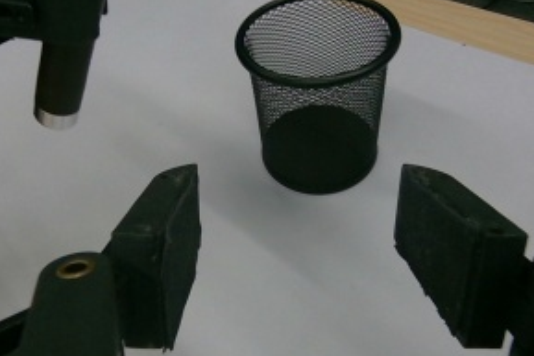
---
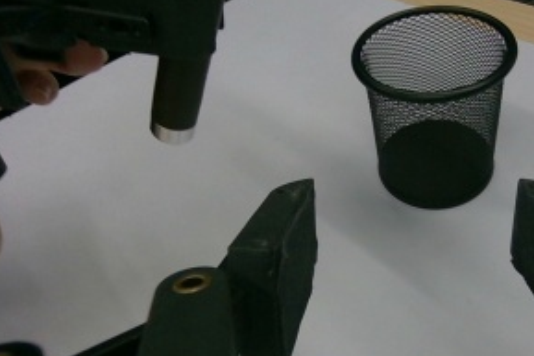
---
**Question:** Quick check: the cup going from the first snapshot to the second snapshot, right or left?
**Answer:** right

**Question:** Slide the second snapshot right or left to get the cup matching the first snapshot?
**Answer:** left

